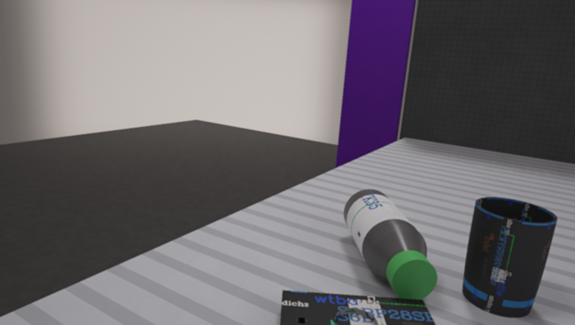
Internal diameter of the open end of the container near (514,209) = 4.6 centimetres
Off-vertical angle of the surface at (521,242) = 0°
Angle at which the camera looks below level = 14°
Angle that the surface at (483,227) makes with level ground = 90°
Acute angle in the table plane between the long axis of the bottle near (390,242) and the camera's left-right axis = 86°
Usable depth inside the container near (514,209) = 6.5 centimetres
